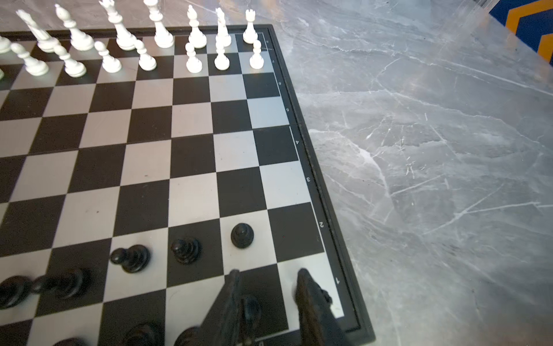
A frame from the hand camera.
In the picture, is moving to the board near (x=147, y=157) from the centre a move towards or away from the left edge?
towards
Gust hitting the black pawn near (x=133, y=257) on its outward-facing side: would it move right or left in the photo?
right
